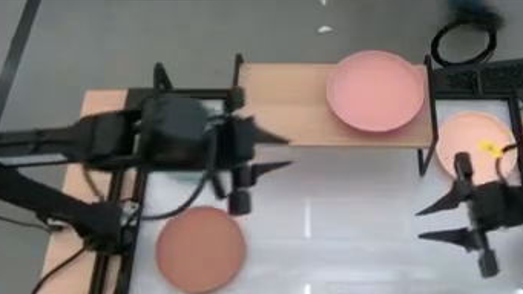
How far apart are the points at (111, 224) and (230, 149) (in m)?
0.42
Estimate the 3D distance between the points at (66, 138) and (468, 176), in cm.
55.3
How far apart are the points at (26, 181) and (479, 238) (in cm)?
70.2
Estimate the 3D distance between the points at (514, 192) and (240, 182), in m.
0.38
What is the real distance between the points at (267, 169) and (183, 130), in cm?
16.7
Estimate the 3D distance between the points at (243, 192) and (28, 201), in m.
0.37
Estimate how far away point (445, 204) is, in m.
0.71
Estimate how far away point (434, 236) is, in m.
0.70
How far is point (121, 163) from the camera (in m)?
0.61
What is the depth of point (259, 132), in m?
0.71
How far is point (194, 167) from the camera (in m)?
0.66
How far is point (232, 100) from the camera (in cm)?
69.1
